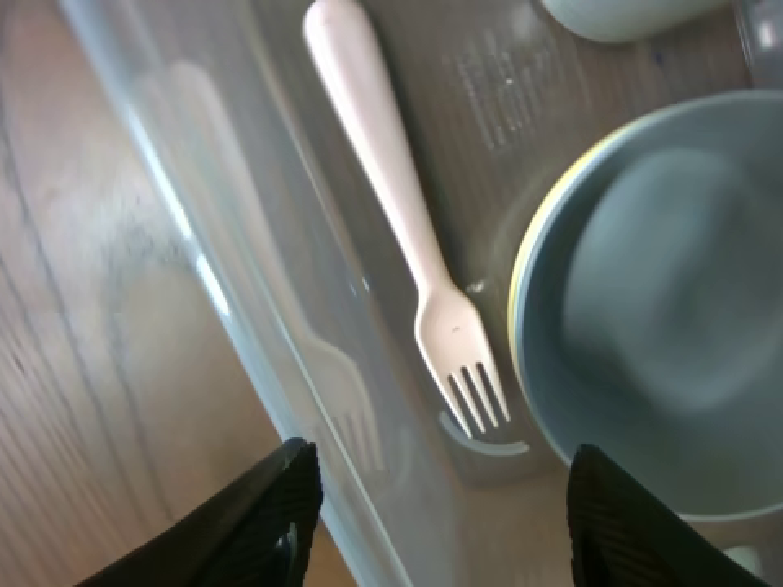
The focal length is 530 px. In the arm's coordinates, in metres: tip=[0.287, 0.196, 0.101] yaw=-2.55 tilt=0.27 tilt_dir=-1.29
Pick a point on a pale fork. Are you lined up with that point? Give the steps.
Pale fork: pixel (338, 31)
Spot straight below the gripper: (413, 332)
Offset right in the image ~ -0.026 m
Offset up in the image ~ 0.107 m
Image right, in the arm's axes = (cos(yaw), sin(yaw)) = (cos(-2.55), sin(-2.55)) = (-0.830, -0.558)
Image up, in the arm's axes = (-sin(yaw), cos(yaw)) = (0.558, -0.830)
Move = offset right * image right + offset up * image up = -0.026 * (-0.830, -0.558) + 0.107 * (0.558, -0.830) = (0.081, -0.074) m
Goal = tip + move = (0.287, 0.196) + (0.081, -0.074) = (0.368, 0.122) m
Distance to move = sqrt(0.081**2 + (-0.074)**2) = 0.110 m
Lined up (within 0.02 m)? 0.110 >= 0.02, so no
